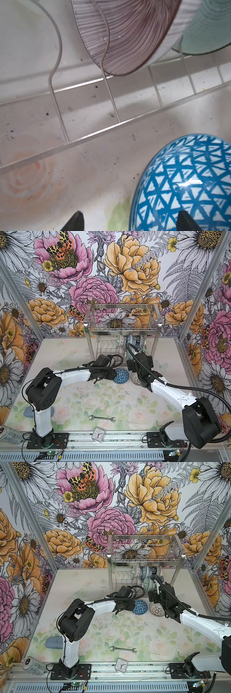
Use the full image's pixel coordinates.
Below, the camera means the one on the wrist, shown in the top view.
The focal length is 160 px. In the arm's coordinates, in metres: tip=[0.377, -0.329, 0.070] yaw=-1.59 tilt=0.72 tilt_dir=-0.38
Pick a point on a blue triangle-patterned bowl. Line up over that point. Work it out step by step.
Blue triangle-patterned bowl: at (198, 203)
Where the gripper would land: (130, 222)
Offset right in the picture ≈ 0.086 m
Offset up in the picture ≈ -0.002 m
Picture right, in the arm's axes = (cos(yaw), sin(yaw)) = (cos(-1.59), sin(-1.59)) = (-0.019, -1.000)
Picture up, in the arm's axes = (-sin(yaw), cos(yaw)) = (1.000, -0.019)
Move = offset right · picture right + offset up · picture up = 0.086 · (-0.019, -1.000) + (-0.002) · (1.000, -0.019) = (-0.004, -0.086) m
New position = tip + move = (0.377, -0.329) + (-0.004, -0.086) = (0.373, -0.415) m
Distance to move = √((-0.004)² + (-0.086)²) = 0.086 m
Lined up before moving (within 0.02 m)? 0.086 ≥ 0.02, so no
